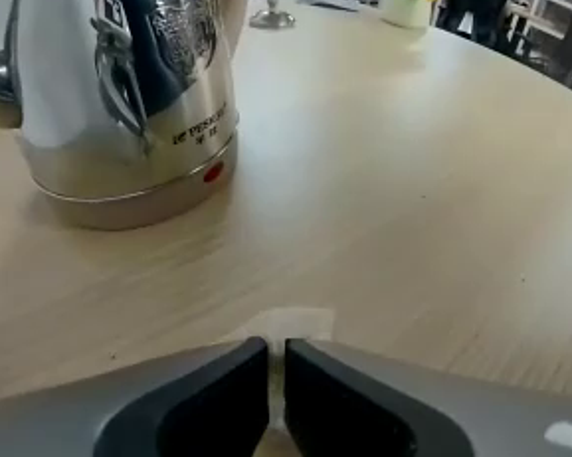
Query: I need to know which of the spot at pixel (210, 80) and the spot at pixel (167, 20) is farther from the camera. Return JSON.
Result: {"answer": "spot at pixel (210, 80)"}
Query: I need to know which of the spot at pixel (521, 323) and the spot at pixel (145, 6) is farther from the camera. Return JSON.
Result: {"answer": "spot at pixel (521, 323)"}
Query: I need to know which of the spot at pixel (123, 93) and the spot at pixel (479, 186) is farther from the camera. Return JSON.
Result: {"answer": "spot at pixel (479, 186)"}
Query: what depth is the spot at pixel (115, 147) at
I need it in mm. Return JSON.
Result: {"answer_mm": 135}
Query: How far from the spot at pixel (167, 20) is the spot at pixel (210, 80)? I need it in mm. Return JSON.
Result: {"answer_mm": 40}
